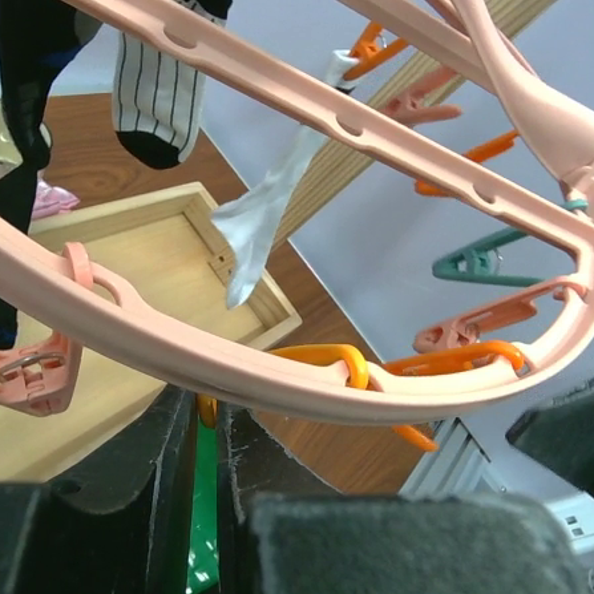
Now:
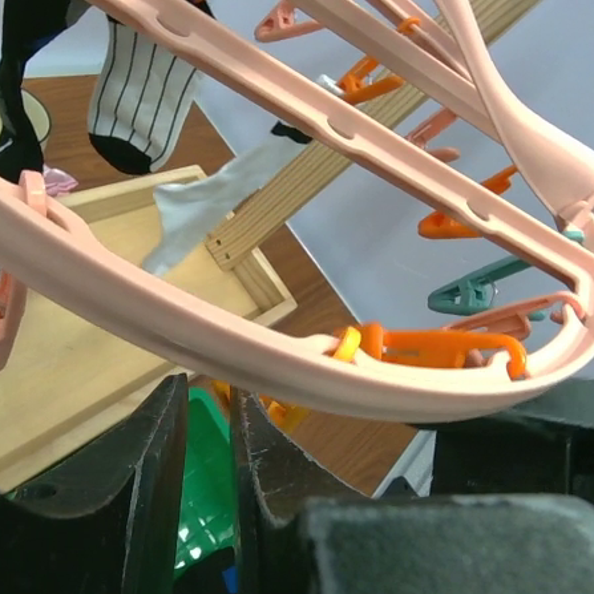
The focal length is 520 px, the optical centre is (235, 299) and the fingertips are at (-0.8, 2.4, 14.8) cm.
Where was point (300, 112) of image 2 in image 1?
[309, 112]
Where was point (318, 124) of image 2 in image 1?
[327, 123]
